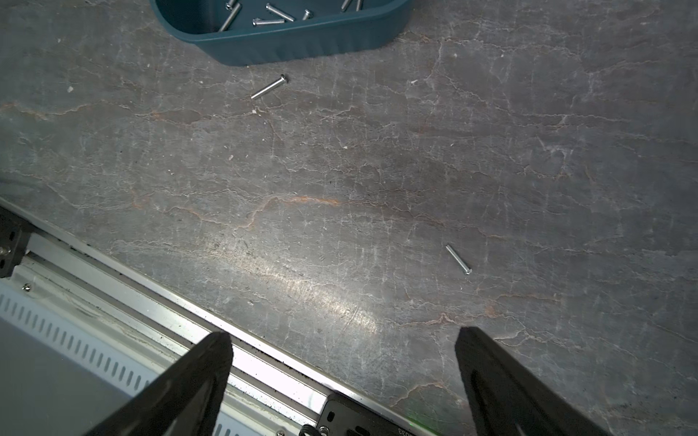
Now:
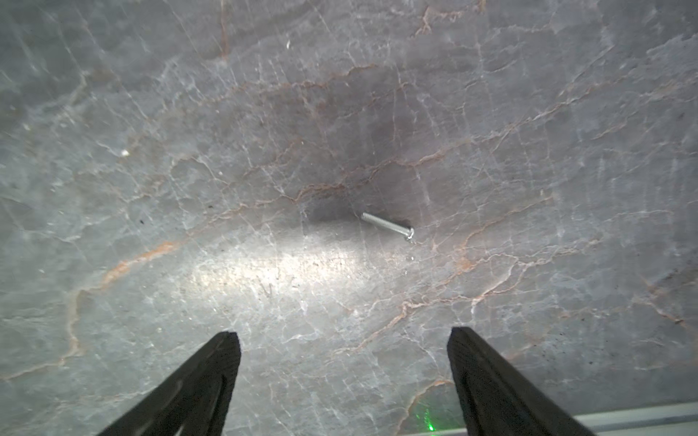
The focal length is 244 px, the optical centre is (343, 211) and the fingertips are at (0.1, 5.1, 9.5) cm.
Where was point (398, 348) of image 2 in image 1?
[425, 342]
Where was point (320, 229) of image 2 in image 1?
[418, 240]
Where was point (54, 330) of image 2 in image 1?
[246, 209]
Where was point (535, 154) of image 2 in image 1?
[558, 269]
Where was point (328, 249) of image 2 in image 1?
[416, 254]
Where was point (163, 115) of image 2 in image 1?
[375, 141]
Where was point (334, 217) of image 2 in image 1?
[429, 238]
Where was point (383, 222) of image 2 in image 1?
[456, 256]
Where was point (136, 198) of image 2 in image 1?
[335, 170]
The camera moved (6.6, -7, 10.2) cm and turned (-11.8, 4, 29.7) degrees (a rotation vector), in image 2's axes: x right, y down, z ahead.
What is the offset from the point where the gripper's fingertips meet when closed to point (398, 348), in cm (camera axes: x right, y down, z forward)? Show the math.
In image 1: (425, 342)
Lens distortion: small
With the camera's turn undone = (425, 342) rotated by (11.8, -4, -29.7) degrees = (439, 236)
Disparity in y = 236 - 348 = -112 px
Pixels from centre = 236 - 211 = 25 px
Depth = (focal length · move down - pixels from centre · move ahead) / disparity = (244 · (-7) - 25 · 10.2) / (-112) = (-1708 - 255) / (-112) = -1963 / (-112) = 17.5 cm
Right of the camera ≈ 3.9 cm
Down from the camera ≈ 9.2 cm
Offset = (right, down, depth) - fingertips = (3.9, 9.2, 17.5) - (0.1, 5.1, 9.5) = (3.8, 4.1, 8.0) cm
Would closing now pinch that exact spot? no
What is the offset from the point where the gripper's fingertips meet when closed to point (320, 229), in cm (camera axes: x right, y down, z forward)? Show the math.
In image 1: (418, 240)
Lens distortion: small
With the camera's turn undone = (418, 240) rotated by (11.8, -4, -29.7) degrees = (393, 155)
Disparity in y = 155 - 229 = -74 px
Pixels from centre = 155 - 211 = -56 px
Depth = (focal length · move down - pixels from centre · move ahead) / disparity = (244 · (-7) - (-56) · 10.2) / (-74) = (-1708 - (-571.2)) / (-74) = -1136.8 / (-74) = 15.4 cm
Right of the camera = (x - centre x) · depth / focal length = (320 - 343) · 15.4 / 244 = -1.5 cm
Down from the camera = (y - centre y) · depth / focal length = (229 - 211) · 15.4 / 244 = 1.1 cm
Offset = (right, down, depth) - fingertips = (-1.5, 1.1, 15.4) - (0.1, 5.1, 9.5) = (-1.6, -4.0, 5.9) cm
Would closing now pinch that exact spot? no
